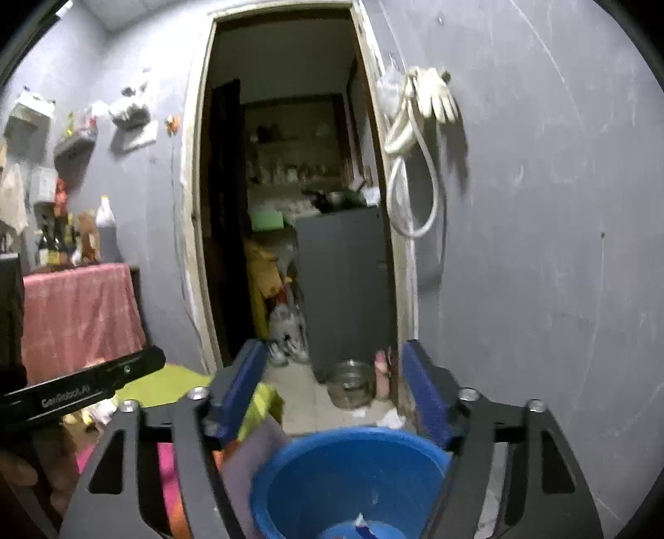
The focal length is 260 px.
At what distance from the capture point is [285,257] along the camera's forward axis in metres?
1.89

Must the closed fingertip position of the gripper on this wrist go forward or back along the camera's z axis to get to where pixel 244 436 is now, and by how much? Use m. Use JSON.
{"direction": "forward", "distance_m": 0.133}

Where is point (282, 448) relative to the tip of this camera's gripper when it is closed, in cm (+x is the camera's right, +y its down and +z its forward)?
(-7.7, 24.1, 20.9)

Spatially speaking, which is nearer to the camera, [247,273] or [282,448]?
[282,448]

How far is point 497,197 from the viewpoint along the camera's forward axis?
478 millimetres

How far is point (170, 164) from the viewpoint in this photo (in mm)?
719

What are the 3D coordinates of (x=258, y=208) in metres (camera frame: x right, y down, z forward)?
(-0.578, -0.553, 1.979)

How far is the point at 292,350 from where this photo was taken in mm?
1586

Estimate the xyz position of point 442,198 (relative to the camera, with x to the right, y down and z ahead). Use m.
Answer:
(0.361, -0.250, 0.735)

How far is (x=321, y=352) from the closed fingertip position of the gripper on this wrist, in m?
1.14

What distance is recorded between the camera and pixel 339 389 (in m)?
1.02

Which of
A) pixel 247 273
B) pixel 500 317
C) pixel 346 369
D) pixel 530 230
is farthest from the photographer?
pixel 247 273

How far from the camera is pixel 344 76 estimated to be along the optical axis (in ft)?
5.38

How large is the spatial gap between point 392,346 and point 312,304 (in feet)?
1.38

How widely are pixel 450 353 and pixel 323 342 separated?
627 mm

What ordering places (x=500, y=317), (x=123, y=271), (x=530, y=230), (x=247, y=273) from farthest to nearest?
(x=247, y=273)
(x=123, y=271)
(x=500, y=317)
(x=530, y=230)

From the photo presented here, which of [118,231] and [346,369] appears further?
[346,369]

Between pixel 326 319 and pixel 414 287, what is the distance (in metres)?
0.50

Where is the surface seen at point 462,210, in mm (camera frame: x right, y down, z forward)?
(375, -187, 637)

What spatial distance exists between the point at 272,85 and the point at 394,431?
2.32m

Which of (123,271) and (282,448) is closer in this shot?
(282,448)

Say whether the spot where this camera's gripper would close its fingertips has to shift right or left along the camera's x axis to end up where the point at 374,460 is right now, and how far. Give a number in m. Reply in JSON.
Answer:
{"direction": "right", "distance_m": 0.077}

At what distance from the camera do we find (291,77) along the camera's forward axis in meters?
1.57

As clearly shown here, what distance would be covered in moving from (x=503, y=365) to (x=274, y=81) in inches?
90.06

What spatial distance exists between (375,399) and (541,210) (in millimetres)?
1013

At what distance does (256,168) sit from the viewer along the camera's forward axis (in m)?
1.95

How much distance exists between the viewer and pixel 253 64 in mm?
1277
